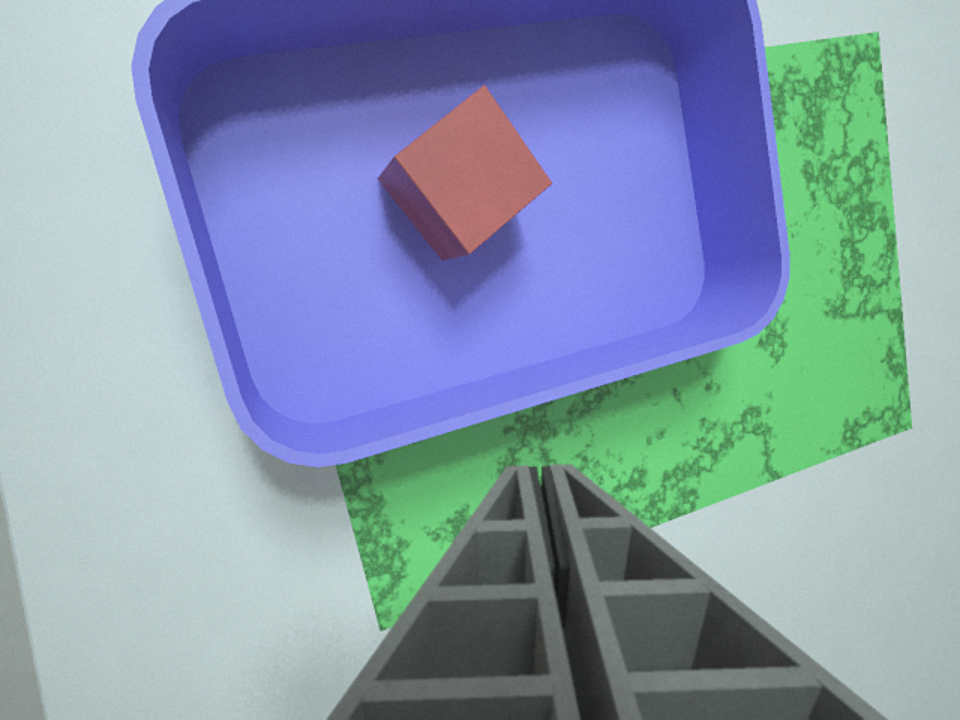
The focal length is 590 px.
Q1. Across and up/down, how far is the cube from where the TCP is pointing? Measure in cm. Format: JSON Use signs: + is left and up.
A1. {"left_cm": 1.1, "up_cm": 1.2}

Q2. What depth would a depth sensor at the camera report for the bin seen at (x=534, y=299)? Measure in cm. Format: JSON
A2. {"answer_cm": 31.1}

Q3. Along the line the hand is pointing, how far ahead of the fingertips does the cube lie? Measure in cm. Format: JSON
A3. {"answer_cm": 17.8}

